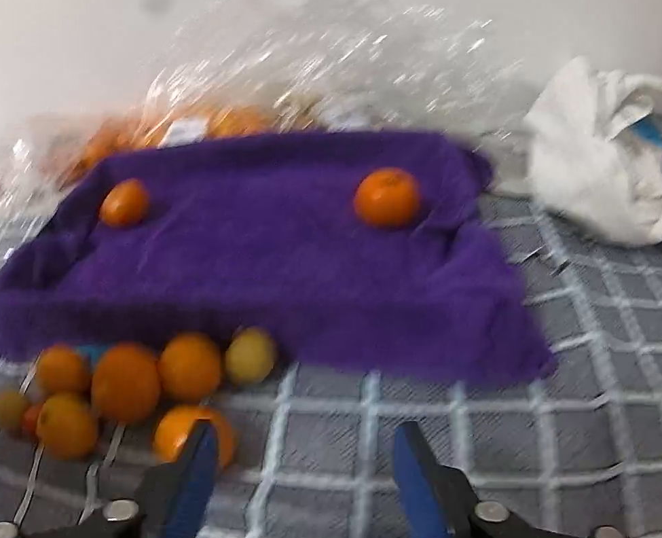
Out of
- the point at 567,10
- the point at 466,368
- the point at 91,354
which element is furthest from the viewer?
the point at 567,10

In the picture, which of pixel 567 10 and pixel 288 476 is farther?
pixel 567 10

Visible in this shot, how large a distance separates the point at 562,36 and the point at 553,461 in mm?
485

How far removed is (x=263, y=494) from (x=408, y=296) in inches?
4.44

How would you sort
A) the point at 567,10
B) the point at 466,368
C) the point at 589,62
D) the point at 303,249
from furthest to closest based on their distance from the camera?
the point at 589,62
the point at 567,10
the point at 303,249
the point at 466,368

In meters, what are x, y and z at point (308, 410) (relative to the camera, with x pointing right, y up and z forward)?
(-0.010, -0.068, 0.193)

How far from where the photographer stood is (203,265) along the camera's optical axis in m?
0.28

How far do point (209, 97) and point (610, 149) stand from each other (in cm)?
40.7

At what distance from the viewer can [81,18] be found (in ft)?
1.36

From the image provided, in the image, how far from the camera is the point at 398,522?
0.480ft

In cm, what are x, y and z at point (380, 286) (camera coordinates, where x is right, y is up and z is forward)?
(2.9, -1.0, 24.7)

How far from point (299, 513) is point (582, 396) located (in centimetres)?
15.1

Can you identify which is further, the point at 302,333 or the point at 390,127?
the point at 390,127

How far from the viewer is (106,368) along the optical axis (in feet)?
0.60

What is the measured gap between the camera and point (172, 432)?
0.16 metres

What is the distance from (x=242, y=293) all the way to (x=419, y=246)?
0.12m

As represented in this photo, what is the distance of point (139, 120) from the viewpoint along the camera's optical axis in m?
0.46

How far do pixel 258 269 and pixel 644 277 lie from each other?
0.28m

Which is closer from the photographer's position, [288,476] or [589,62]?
[288,476]

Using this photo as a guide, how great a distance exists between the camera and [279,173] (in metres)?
0.36

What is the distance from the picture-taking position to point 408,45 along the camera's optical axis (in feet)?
1.29

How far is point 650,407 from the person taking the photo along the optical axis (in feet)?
0.55

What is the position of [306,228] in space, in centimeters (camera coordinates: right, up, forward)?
(-1.7, 2.9, 29.8)
